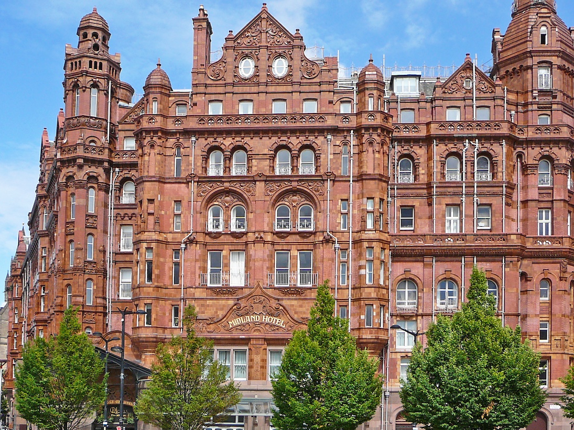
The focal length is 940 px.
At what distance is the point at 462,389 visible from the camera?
52357 mm

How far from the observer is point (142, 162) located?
76.6m

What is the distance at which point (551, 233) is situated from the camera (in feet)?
249

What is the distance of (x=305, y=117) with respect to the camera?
75.6m

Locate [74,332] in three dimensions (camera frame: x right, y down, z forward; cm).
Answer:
(-1571, 869, 6967)

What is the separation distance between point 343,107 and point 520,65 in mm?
15449

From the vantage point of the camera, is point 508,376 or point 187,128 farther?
point 187,128

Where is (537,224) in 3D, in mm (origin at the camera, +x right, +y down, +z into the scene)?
(20233, 762, 76091)

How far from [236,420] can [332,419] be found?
17.5 metres

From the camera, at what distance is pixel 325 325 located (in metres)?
59.0

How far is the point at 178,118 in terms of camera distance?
76.7 metres

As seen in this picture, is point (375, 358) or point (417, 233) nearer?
point (375, 358)

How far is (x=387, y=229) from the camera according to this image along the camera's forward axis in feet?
245

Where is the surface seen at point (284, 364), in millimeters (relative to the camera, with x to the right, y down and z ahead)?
(-164, 9338, 58875)

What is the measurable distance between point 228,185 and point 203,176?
212cm

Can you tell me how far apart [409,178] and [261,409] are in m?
22.4

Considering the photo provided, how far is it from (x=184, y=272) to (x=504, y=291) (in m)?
25.2

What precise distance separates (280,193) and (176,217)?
8.63m

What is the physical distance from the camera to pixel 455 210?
76269 mm

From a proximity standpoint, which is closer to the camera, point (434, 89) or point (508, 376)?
point (508, 376)

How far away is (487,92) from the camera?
77.6m
